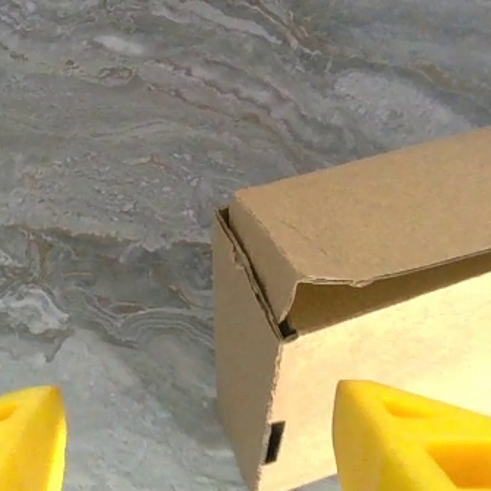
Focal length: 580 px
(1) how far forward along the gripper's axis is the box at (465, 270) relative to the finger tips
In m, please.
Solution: 0.045 m
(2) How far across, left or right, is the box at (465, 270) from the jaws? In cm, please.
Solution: 6.3 cm to the right
